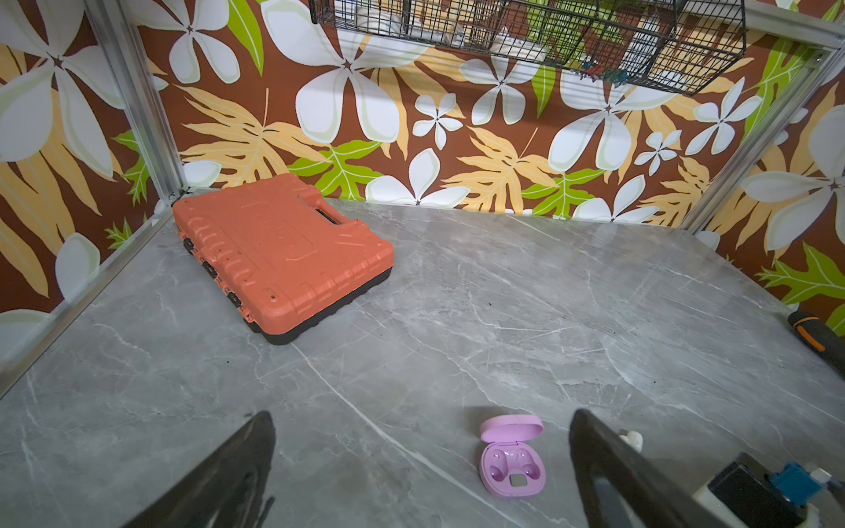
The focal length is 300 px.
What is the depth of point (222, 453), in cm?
7.4
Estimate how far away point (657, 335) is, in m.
0.449
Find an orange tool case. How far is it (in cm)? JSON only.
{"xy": [292, 259], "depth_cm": 36.6}
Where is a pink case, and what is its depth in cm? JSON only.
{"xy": [508, 457], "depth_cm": 26.8}
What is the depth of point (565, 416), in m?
0.331
